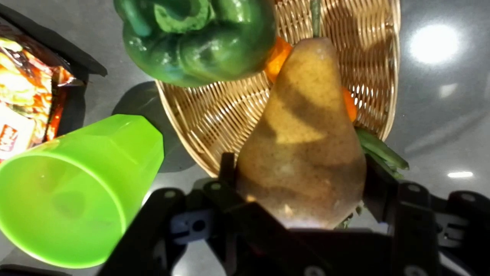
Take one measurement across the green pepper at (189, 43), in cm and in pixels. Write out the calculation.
Real size ≈ 7.6 cm
Edge pixels: (124, 43), (274, 43)
Size in the image = 274 − 124 = 150 px
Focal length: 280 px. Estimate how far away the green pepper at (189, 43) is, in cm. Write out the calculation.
Depth = focal length × real size ÷ size in the image = 280 × 7.6 ÷ 150 = 14.2 cm
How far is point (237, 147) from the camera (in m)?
0.245
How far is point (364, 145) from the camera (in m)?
0.187
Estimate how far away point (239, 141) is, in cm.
24.8
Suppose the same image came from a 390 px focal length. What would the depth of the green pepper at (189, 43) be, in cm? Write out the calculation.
Depth = focal length × real size ÷ size in the image = 390 × 7.6 ÷ 150 = 19.8 cm
